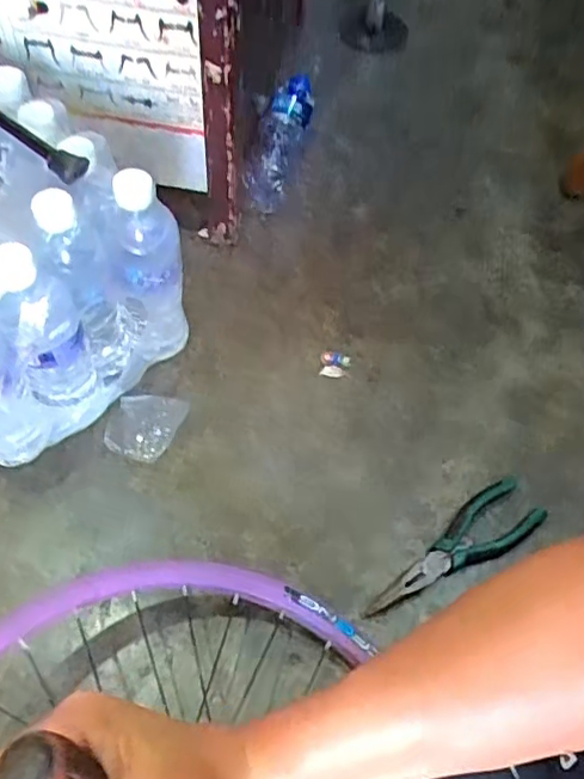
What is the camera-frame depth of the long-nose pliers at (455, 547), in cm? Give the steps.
Edge pixels: (364, 612), (516, 484)
True span parallel to the image plane ≈ 18.2 cm
Span in pixels = √((516 − 364)² + (612 − 484)²) = 199 px
Focal length ≈ 670 px
Depth = focal length × true span ÷ span in pixels = 670 × 18.2 ÷ 199 = 61.3 cm
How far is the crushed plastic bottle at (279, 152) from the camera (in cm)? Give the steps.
Edge pixels: (293, 74), (265, 213)
True span parallel to the image plane ≈ 17.9 cm
Span in pixels = √((293 − 265)² + (213 − 74)²) = 142 px
Depth = focal length × true span ÷ span in pixels = 670 × 17.9 ÷ 142 = 84.5 cm
